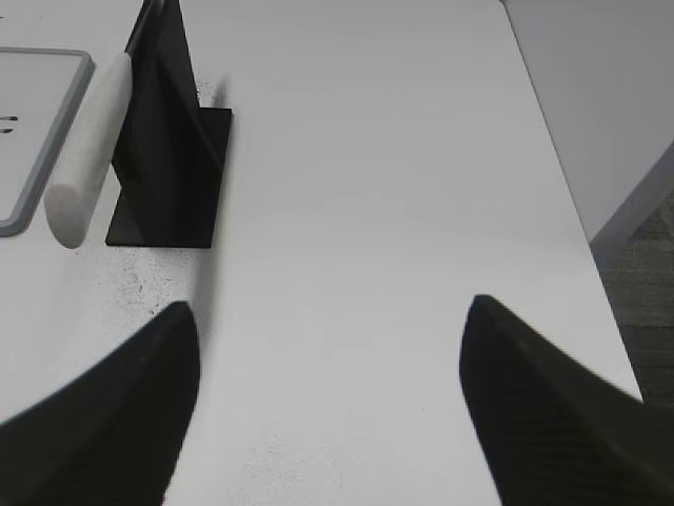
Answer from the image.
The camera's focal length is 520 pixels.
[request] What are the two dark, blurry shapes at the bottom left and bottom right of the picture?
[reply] They appear to be the fingers of the gripper.
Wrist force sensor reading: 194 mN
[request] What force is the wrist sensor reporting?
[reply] The wrist force sensor reports 194 mN.
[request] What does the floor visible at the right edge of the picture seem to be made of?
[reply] Wood or wood-look planks
[request] Okay so which is closer to the fingers, the spot at [90, 148] or the stand at [167, 137]? Answer in a sentence.
[reply] Of the two candidates, the spot at [90, 148] and the stand at [167, 137], the one nearest the TCP is the spot at [90, 148].
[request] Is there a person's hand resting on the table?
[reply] No, there is no hand on the table.
